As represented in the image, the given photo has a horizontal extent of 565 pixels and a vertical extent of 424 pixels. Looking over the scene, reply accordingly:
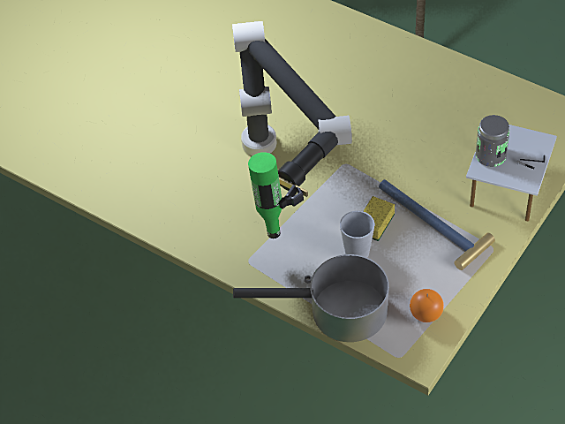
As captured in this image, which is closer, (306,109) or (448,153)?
(306,109)

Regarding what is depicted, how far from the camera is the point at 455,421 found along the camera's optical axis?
366.8 centimetres

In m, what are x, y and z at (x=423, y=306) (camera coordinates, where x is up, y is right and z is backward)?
(-0.205, 0.303, -2.881)

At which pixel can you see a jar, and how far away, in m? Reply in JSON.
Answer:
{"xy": [493, 140], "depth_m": 2.964}

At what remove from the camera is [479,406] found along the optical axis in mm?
3693

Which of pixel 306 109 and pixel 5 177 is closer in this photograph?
pixel 306 109

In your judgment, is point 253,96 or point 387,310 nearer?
point 387,310

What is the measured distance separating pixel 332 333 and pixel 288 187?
333 millimetres

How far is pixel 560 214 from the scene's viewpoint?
13.436 ft

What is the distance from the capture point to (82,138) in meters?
3.31

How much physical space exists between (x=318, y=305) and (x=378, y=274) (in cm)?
16.7

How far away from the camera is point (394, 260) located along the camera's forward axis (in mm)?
3037

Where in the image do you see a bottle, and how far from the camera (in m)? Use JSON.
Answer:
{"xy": [267, 190], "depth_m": 2.846}

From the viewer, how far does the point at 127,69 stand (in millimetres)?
3453

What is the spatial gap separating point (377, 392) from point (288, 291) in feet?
3.15

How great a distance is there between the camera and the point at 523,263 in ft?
13.08

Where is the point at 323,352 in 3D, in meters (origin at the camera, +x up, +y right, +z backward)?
(-0.401, 0.118, -3.827)

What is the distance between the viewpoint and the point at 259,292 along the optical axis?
2859 millimetres

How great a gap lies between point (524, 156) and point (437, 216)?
9.60 inches
